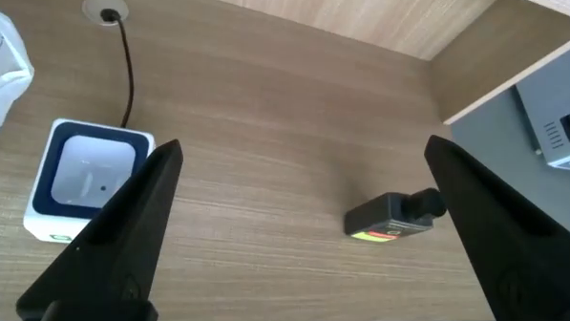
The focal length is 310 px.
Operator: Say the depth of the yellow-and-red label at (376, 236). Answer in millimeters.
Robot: Approximately 399 mm.
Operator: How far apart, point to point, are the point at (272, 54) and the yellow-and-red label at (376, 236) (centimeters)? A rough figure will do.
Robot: Approximately 33 cm.
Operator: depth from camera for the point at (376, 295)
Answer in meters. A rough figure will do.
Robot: Approximately 0.41 m.
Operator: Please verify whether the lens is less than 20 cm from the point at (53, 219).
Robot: No.
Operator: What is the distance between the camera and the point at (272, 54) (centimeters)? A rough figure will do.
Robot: Approximately 53 cm.
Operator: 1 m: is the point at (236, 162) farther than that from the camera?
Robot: No.
